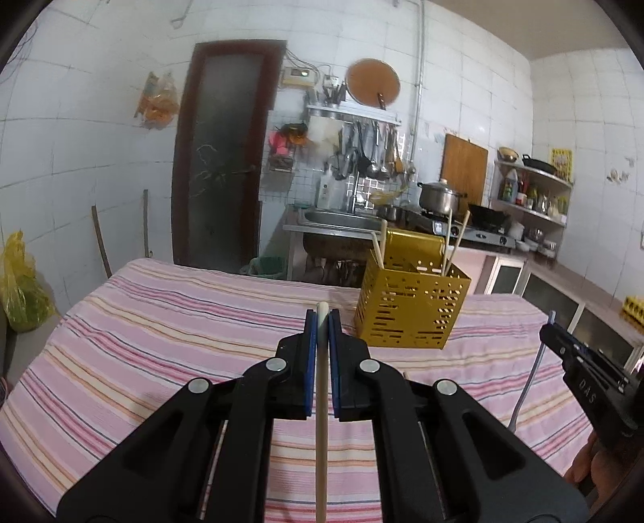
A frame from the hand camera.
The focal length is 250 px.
> Which of the striped tablecloth located at (160, 322) and the point at (123, 206) is at the greater distance from the camera?
point at (123, 206)
> For the point at (169, 214) and the point at (508, 313), how much farther from the camera is the first (meters)? No need to be exact.
1.03
> Find the distance between the point at (363, 298) and the camera. Answer in meters. No need to be exact.
0.38
